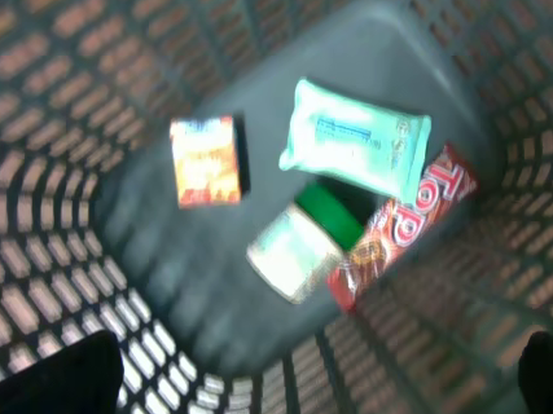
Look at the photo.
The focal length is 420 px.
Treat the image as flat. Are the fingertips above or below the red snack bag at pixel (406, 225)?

The fingertips appear below the red snack bag at pixel (406, 225) in the image.

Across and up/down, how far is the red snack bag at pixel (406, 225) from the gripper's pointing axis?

It's 80 mm to the right and 113 mm down.

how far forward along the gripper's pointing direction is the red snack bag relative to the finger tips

267 mm along the approach axis.

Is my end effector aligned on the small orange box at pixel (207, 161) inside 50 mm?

No

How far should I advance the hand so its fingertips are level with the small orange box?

Roughly 274 mm.

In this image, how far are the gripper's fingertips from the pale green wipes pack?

I'd put it at 299 mm.

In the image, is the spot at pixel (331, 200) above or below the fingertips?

The spot at pixel (331, 200) appears above the fingertips in the image.

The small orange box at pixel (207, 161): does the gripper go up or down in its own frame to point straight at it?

It's down in the gripper's frame.

